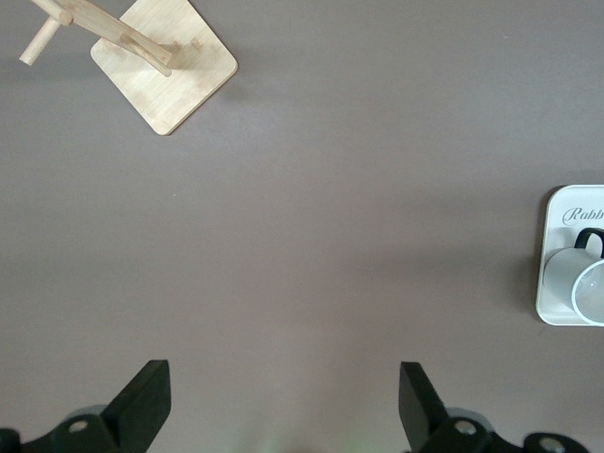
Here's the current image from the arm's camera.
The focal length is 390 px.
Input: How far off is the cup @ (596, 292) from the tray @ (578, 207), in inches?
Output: About 5.4 inches.
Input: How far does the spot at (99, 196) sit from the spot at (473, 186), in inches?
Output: About 22.9 inches.
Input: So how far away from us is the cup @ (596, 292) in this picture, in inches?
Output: About 22.9 inches.
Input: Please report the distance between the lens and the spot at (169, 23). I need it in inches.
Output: About 22.1 inches.
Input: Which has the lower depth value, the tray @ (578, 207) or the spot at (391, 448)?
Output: The tray @ (578, 207).
